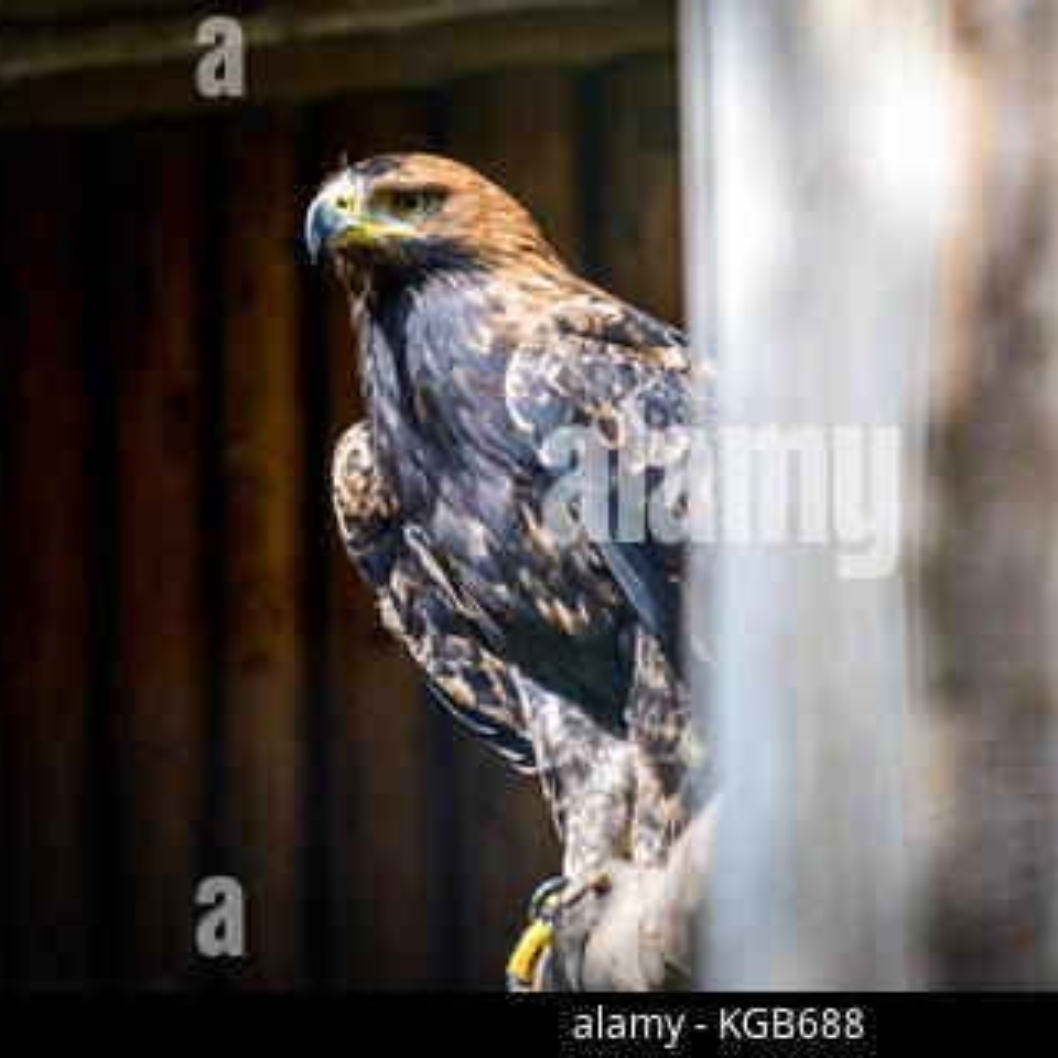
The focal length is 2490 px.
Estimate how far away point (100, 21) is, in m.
2.262
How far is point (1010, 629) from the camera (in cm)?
130.6
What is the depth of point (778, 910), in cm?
135.4
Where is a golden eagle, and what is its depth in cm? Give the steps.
Location: (497, 487)
Edge pixels: (405, 157), (636, 857)
Size in the image = sqrt((636 - 405)^2 + (857 - 157)^2) = 737 px
Real size ≈ 58.0 cm
Distance = focal length * real size / size in the image = 2490 * 58.0 / 737 = 196.0 cm
